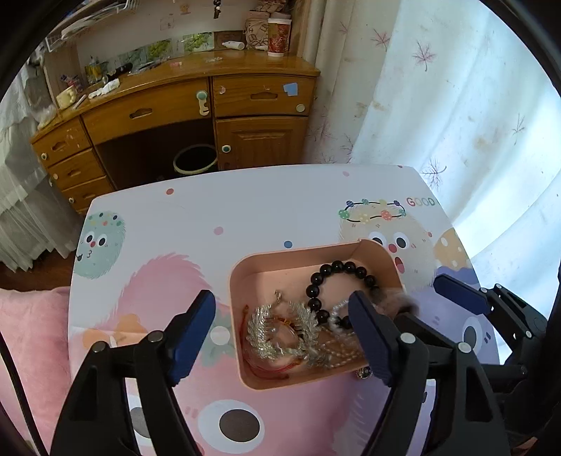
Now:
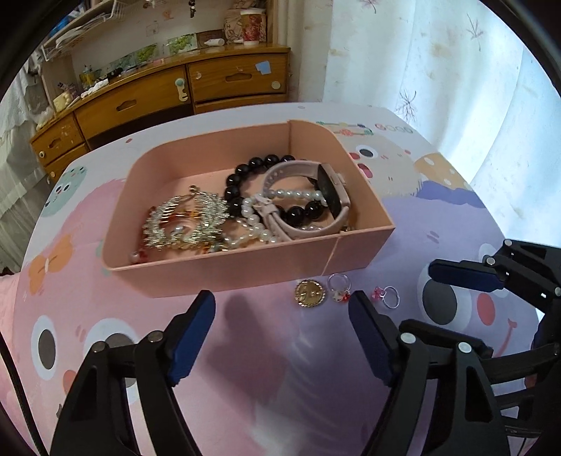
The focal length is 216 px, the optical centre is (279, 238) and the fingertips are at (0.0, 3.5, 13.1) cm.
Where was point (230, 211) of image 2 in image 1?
[318, 322]
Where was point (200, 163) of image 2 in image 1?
[278, 265]
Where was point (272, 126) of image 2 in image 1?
[347, 244]
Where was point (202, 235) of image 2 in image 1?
[308, 351]
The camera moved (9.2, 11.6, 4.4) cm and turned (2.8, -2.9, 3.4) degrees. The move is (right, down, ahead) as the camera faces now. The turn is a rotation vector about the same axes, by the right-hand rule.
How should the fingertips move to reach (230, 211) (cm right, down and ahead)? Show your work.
Match in image 1: (318, 322)
Lens distortion: small
Without the rotation = (318, 322) rotated by (-2.8, 2.9, -3.4) degrees = (336, 333)
Disparity in y = 333 - 211 = 122 px
Pixels from centre = 333 - 238 = 95 px
Depth = (focal length * move down - pixels from centre * move ahead) / disparity = (216 * 11.6 - 95 * 4.4) / 122 = (2505.6 - 418) / 122 = 2087.6 / 122 = 17.1 cm
Right of the camera = (x - centre x) * depth / focal length = (230 - 279) * 17.1 / 216 = -3.9 cm
Down from the camera = (y - centre y) * depth / focal length = (211 - 238) * 17.1 / 216 = -2.1 cm
From the fingertips = (right, down, depth) - fingertips = (-3.9, -2.1, 17.1) - (0.0, 3.5, 13.1) = (-3.9, -5.6, 4.0) cm
Between the fingers? no
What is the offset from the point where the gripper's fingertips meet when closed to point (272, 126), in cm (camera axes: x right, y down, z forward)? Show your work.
Match in image 1: (347, 244)
Lens distortion: too large to triangulate
Estimated depth ~ 17.9 cm
Right of the camera ~ -0.7 cm
Down from the camera ~ -10.2 cm
From the fingertips = (right, down, depth) - fingertips = (-0.7, -10.2, 17.9) - (0.0, 3.5, 13.1) = (-0.7, -13.7, 4.8) cm
Between the fingers? no
